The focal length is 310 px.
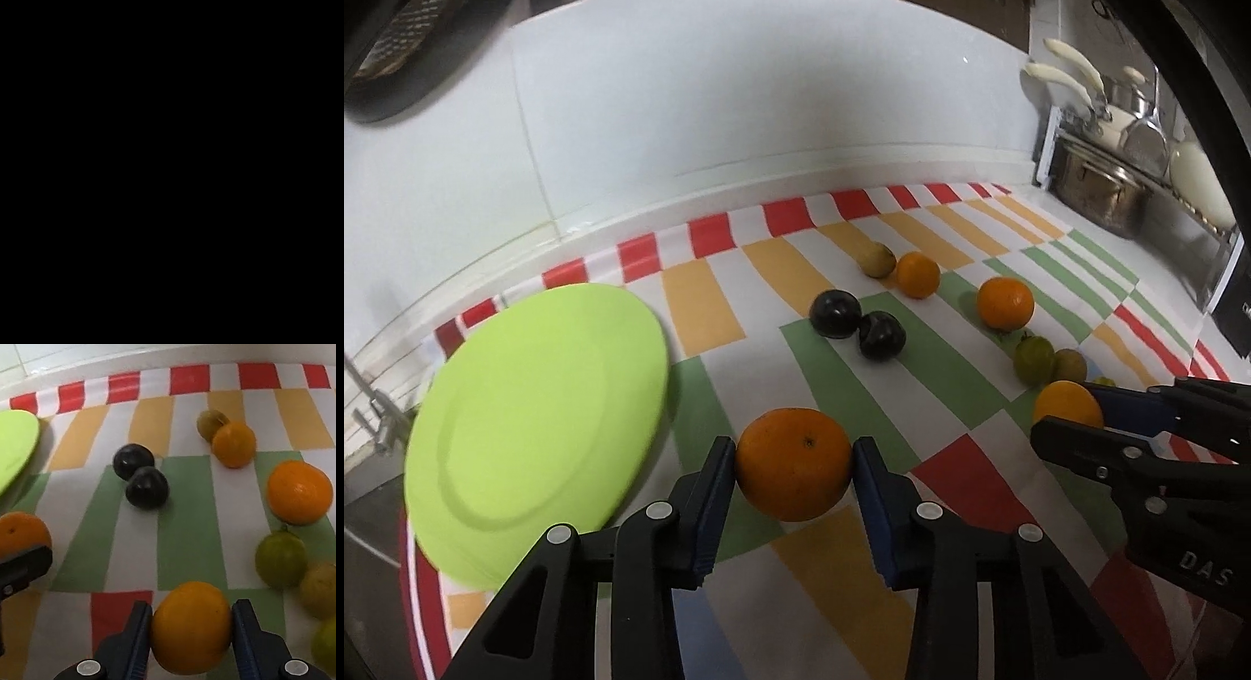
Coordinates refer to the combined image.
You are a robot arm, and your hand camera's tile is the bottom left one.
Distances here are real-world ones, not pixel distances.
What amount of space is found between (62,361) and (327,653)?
14.97 inches

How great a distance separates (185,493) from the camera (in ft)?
0.694

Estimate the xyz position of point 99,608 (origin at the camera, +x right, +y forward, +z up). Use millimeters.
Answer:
(-38, 163, -52)

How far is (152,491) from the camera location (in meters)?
0.195

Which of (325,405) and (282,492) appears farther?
(325,405)

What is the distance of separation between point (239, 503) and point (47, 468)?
17.0 cm

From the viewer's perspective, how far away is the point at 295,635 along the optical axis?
0.133 metres

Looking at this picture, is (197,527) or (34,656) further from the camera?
(197,527)

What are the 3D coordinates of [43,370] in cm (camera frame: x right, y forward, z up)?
(-15.6, 33.7, 17.4)

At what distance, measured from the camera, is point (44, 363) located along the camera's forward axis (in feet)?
1.090

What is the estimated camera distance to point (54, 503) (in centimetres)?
22.9

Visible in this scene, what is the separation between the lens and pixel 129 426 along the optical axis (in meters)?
0.283

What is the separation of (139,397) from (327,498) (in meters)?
0.234

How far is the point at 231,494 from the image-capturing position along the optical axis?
0.203m

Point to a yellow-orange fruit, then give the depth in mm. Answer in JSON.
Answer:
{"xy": [191, 626], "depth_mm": 98}

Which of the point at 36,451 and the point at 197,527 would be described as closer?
the point at 197,527

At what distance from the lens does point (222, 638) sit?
0.098 meters

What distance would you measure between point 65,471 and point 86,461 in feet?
0.065
